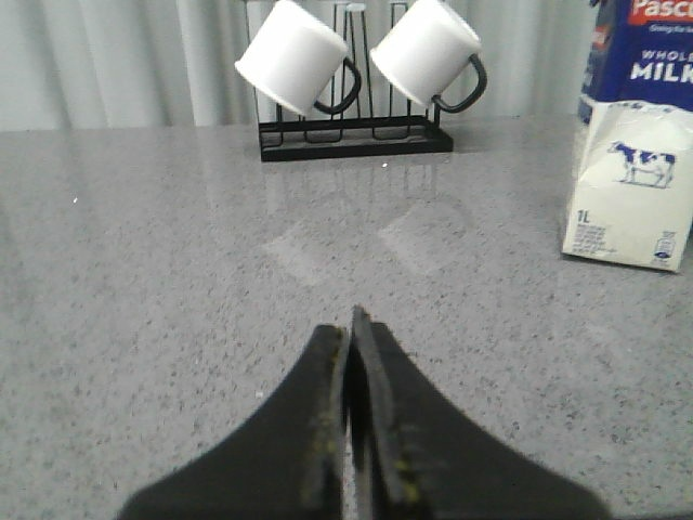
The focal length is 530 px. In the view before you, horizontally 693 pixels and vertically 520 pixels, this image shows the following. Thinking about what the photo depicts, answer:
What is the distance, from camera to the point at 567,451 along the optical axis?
0.766 feet

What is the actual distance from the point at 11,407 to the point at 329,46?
0.41 metres

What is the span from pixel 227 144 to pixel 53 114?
26.9cm

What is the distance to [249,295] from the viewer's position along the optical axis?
347mm

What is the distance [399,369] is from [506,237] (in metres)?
0.36

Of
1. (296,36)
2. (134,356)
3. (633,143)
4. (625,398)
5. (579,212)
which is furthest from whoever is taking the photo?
(296,36)

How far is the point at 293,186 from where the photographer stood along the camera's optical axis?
0.53m

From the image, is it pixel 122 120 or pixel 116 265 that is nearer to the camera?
pixel 116 265

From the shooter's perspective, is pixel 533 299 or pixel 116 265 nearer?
pixel 533 299

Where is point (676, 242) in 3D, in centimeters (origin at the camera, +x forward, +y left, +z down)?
(35.3, -21.6, 0.2)

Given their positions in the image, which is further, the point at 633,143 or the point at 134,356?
the point at 633,143

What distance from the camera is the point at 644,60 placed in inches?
12.64

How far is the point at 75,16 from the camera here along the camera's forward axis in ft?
2.24

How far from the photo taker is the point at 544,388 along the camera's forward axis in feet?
0.88

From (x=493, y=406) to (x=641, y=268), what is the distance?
19.0cm

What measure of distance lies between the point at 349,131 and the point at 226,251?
0.35 meters

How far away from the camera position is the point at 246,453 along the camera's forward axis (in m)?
0.07

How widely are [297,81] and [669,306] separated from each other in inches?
14.92

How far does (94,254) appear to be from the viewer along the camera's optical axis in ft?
1.31

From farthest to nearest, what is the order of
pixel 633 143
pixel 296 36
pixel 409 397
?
pixel 296 36 → pixel 633 143 → pixel 409 397

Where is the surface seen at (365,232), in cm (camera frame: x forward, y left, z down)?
(43.1, -1.5, -0.5)

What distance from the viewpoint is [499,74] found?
2.467 feet

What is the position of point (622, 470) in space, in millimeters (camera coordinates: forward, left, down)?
(224, -114, 96)
